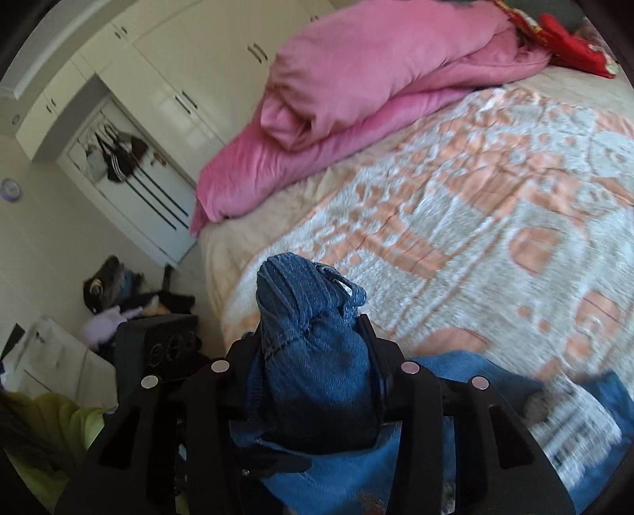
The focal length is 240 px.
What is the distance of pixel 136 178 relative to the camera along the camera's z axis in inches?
76.84

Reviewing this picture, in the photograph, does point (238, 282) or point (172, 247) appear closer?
point (238, 282)

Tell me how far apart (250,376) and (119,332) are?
0.11 m

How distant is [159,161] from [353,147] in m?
2.46

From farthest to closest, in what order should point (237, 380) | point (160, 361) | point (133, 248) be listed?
point (133, 248)
point (160, 361)
point (237, 380)

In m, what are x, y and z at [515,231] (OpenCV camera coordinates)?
(0.186, -0.027, 0.168)

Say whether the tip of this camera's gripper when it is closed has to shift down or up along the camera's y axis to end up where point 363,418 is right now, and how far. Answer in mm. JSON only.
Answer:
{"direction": "down", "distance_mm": 22}

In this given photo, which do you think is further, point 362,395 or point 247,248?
point 247,248

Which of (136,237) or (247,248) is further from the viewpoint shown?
(136,237)

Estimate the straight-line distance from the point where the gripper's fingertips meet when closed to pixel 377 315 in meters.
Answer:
0.10

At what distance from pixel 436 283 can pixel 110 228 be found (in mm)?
2874

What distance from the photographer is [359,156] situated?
0.46 m

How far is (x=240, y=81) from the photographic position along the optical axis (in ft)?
5.31

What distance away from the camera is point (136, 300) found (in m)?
1.02

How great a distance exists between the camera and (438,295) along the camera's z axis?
0.623 ft

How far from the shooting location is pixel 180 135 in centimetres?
163.0

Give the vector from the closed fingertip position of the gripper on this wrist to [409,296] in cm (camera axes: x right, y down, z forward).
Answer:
(8.4, -0.5, 7.8)

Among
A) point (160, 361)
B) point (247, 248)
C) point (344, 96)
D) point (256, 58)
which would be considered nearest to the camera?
point (160, 361)

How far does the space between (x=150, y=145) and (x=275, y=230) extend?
2.46 meters

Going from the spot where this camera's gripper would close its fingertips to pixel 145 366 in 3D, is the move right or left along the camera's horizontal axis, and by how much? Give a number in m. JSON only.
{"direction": "left", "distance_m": 0.110}

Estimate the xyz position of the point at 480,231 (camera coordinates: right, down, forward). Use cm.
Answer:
(16.0, -2.8, 19.5)

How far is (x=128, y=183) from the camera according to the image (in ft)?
6.30

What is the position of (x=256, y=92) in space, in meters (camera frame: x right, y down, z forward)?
(-0.509, -1.486, 1.739)

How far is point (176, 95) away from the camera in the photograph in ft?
4.69

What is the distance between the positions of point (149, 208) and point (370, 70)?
268.2cm

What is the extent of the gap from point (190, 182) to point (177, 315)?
2421 millimetres

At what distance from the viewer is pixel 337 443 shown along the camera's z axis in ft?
0.24
